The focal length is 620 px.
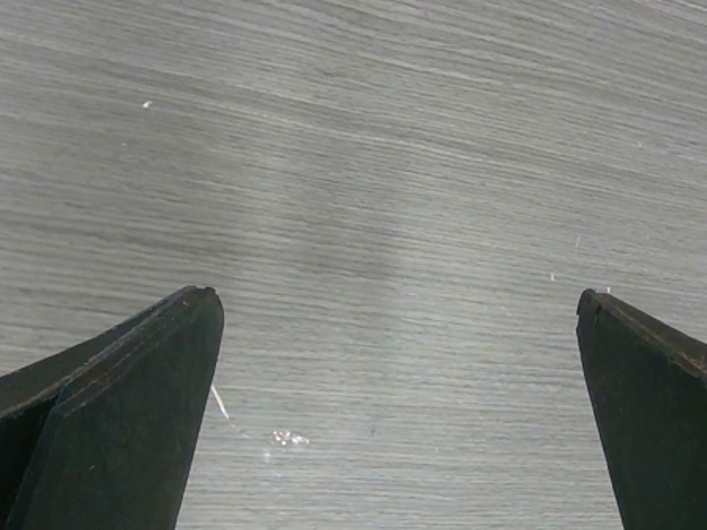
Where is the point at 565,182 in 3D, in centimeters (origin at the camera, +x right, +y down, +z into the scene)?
(10.7, -4.2, 30.1)

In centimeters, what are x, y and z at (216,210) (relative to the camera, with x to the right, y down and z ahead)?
(-5.7, -2.3, 26.8)

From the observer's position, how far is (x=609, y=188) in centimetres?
30.7

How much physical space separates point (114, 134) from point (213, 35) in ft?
0.19

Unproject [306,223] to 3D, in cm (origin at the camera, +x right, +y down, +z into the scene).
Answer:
(-2.0, -1.9, 27.6)

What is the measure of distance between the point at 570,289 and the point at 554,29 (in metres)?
0.13

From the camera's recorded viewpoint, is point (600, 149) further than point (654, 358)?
Yes

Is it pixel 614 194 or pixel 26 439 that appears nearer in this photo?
pixel 26 439

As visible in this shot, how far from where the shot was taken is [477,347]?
0.980ft

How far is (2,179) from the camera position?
9.82 inches

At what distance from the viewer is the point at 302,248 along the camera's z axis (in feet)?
0.91

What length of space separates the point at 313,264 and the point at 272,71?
8.5 centimetres

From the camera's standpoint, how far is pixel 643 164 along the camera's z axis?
1.017 feet

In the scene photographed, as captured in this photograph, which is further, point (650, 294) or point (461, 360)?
point (650, 294)

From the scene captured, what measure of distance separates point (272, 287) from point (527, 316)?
126 millimetres

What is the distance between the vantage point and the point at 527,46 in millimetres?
290

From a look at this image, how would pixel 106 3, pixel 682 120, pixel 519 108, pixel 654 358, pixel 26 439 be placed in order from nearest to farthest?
pixel 26 439 → pixel 654 358 → pixel 106 3 → pixel 519 108 → pixel 682 120

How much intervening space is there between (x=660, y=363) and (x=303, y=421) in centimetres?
20.5

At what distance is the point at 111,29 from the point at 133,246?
88 millimetres

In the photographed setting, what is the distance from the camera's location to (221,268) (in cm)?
27.0

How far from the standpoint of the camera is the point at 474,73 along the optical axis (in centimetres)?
28.6

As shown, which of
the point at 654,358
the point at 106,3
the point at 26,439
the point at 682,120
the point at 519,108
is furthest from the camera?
the point at 682,120

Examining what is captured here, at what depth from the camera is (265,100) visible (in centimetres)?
26.7
